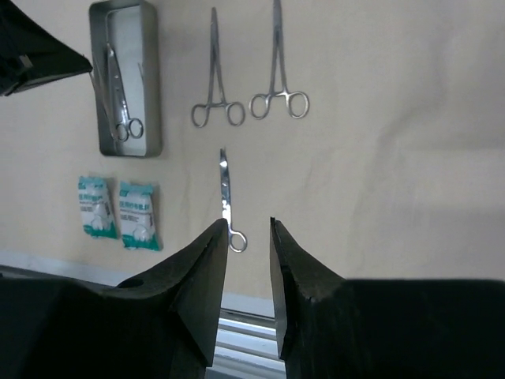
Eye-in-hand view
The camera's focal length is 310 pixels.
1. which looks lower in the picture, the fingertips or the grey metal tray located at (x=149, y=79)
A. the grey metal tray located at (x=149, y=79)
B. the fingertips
B.
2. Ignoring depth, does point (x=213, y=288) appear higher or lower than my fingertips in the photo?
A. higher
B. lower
B.
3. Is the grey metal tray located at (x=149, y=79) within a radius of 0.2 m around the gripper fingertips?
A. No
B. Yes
A.
